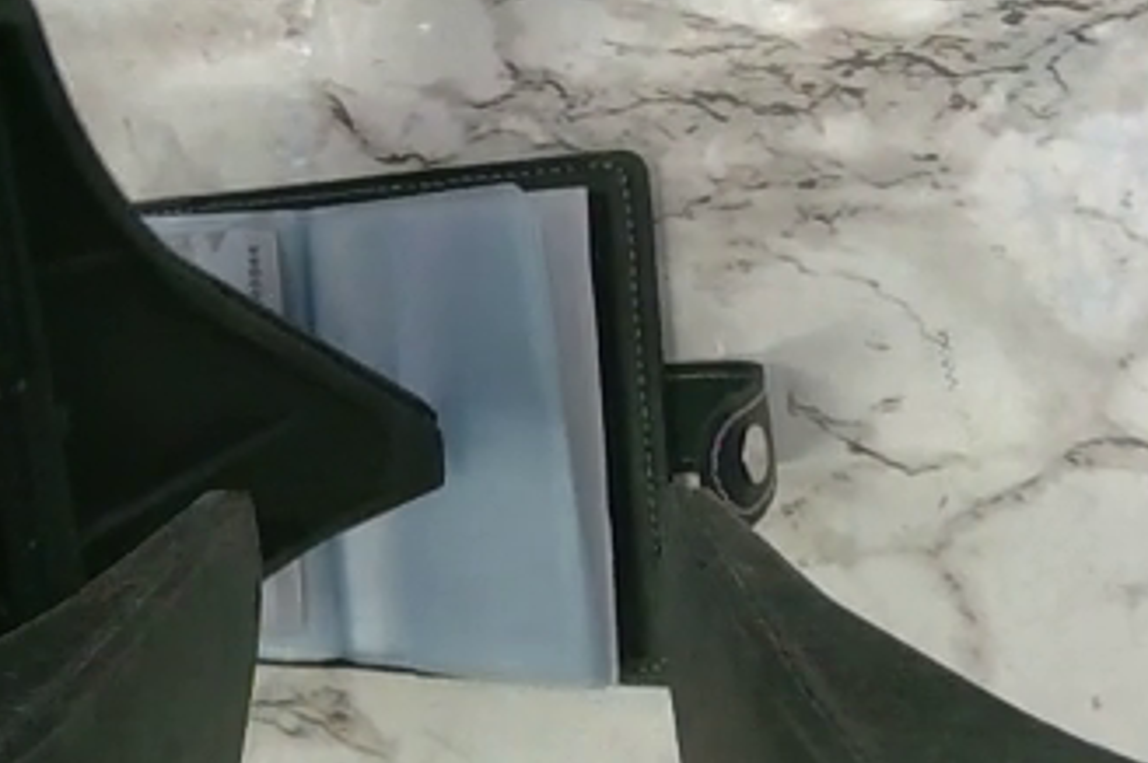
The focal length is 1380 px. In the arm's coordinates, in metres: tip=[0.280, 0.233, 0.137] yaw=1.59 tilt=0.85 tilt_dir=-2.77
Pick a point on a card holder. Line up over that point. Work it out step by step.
Card holder: pixel (677, 421)
Going straight down, the gripper lands at: (705, 397)
Error right in the picture ≈ -0.006 m
Error up in the picture ≈ -0.005 m
Picture right, in the arm's axes = (cos(yaw), sin(yaw)) = (cos(1.59), sin(1.59)) = (-0.019, 1.000)
Picture up, in the arm's axes = (-sin(yaw), cos(yaw)) = (-1.000, -0.019)
Move = error right × picture right + error up × picture up = -0.006 × (-0.019, 1.000) + (-0.005) × (-1.000, -0.019) = (0.005, -0.006) m
Goal = tip + move = (0.280, 0.233) + (0.005, -0.006) = (0.285, 0.227) m
Distance to move = √(0.005² + (-0.006)²) = 0.008 m
Lined up to begin with (within 0.02 m)? 0.008 < 0.02, so yes
